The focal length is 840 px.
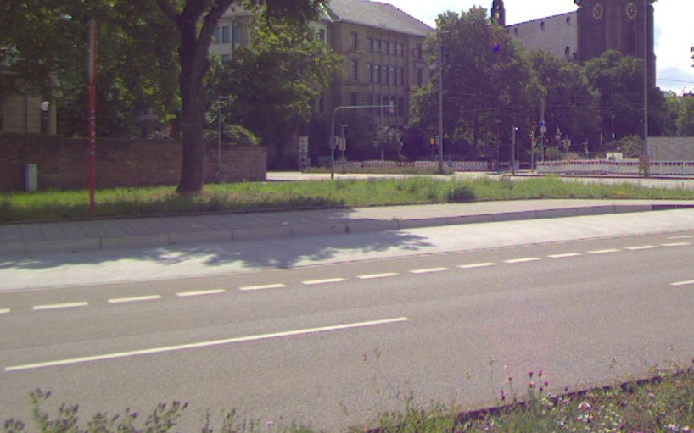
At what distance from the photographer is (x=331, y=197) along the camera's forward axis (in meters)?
18.5

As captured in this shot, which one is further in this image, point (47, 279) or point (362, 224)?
point (362, 224)

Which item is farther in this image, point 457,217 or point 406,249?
point 457,217

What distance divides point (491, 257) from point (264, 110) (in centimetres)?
5066

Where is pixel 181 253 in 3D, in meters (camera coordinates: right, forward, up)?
(-2.30, 12.90, -0.49)

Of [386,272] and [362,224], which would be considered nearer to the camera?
[386,272]

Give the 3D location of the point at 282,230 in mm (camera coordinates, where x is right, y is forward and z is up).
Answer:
(-1067, 15092, -208)

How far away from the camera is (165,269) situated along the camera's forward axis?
37.8 feet

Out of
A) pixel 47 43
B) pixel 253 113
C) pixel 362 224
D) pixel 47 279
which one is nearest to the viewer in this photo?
pixel 47 279

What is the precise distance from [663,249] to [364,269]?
391 cm

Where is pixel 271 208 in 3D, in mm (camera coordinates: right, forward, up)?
(-1408, 16892, 154)

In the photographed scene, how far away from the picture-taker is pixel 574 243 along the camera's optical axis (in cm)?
1175

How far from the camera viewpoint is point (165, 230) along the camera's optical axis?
1446 cm

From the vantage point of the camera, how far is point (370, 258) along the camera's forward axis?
37.8ft

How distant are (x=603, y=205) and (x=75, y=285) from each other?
10949 millimetres

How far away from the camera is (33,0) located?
1424 inches

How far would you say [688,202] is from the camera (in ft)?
58.0

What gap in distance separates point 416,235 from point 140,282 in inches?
196

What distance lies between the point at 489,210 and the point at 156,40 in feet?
86.3

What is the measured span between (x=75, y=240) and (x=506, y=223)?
6980 mm

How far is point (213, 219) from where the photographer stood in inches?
606

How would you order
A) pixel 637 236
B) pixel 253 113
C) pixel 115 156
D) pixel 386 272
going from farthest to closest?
pixel 253 113 → pixel 115 156 → pixel 637 236 → pixel 386 272

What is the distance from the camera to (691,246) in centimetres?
1062
